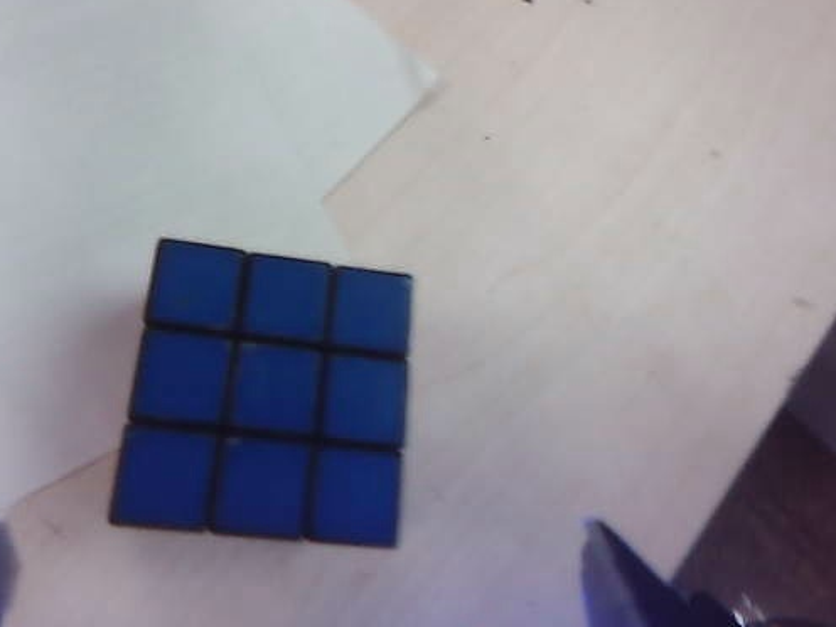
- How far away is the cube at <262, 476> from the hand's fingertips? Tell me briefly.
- I estimate 5.8 cm.
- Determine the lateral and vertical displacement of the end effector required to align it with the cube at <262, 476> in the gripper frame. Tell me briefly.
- Move 1.1 cm left and 3.7 cm down.
